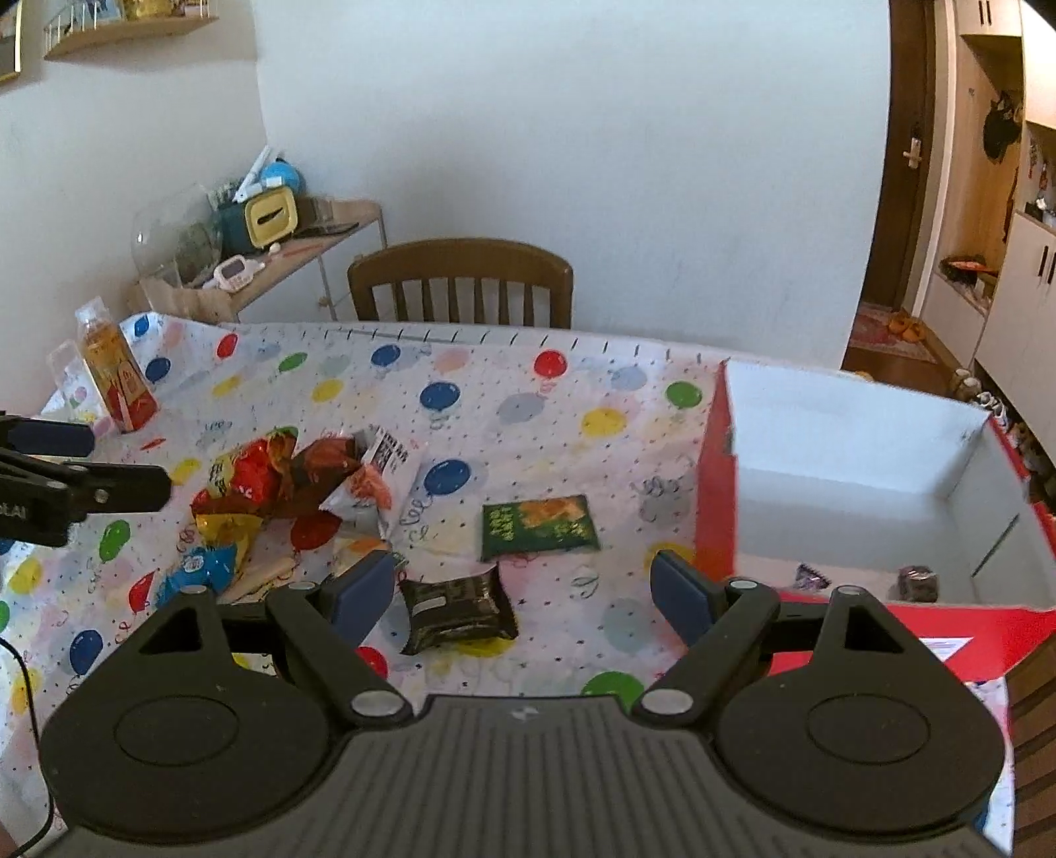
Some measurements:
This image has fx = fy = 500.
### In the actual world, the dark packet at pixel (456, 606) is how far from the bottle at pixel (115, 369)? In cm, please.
around 54.9 cm

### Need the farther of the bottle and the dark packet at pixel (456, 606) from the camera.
the bottle

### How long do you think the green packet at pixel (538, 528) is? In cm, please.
around 8.4 cm

